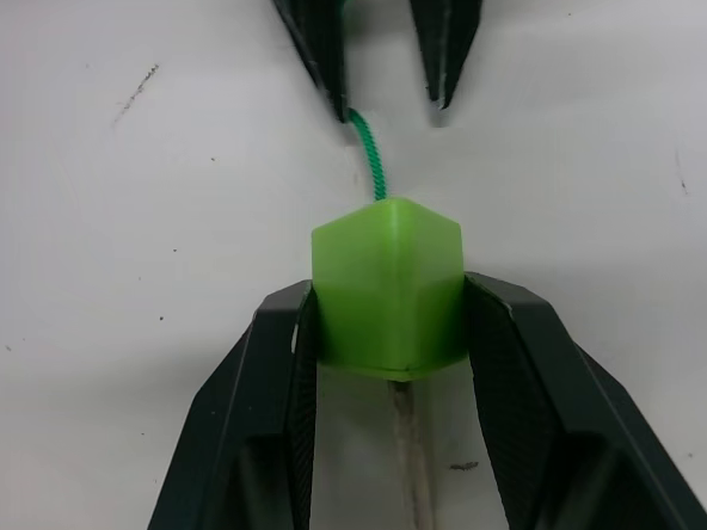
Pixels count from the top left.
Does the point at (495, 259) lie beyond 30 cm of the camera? nope
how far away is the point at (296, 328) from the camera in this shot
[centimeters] 7.5
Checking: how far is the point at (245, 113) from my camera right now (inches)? 4.4
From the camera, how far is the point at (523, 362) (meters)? 0.066
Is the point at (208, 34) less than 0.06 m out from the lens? nope
